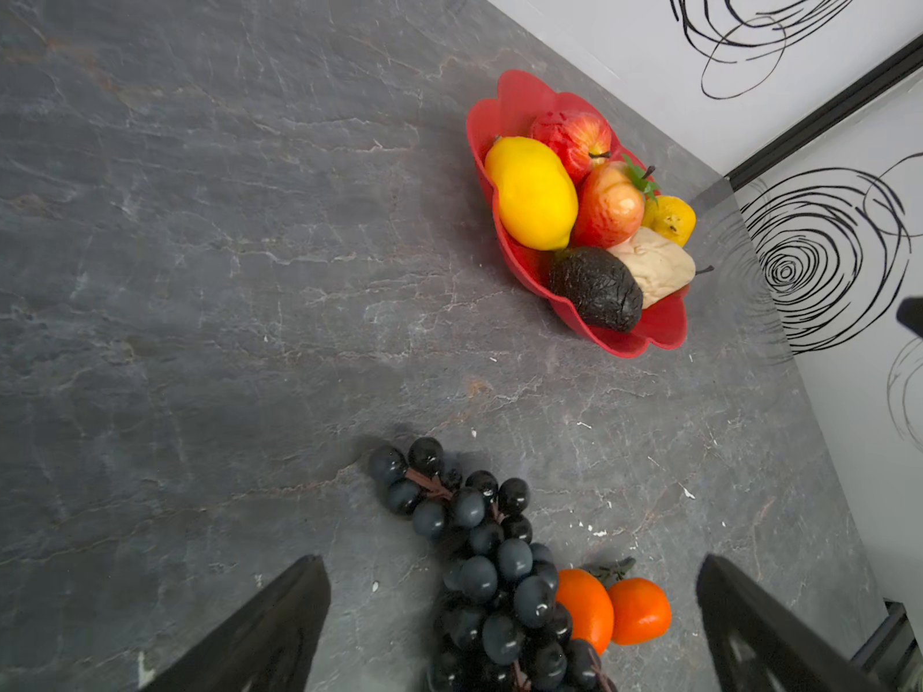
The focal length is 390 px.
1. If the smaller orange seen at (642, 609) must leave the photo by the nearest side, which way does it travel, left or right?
right
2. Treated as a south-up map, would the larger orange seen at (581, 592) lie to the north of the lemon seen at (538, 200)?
yes
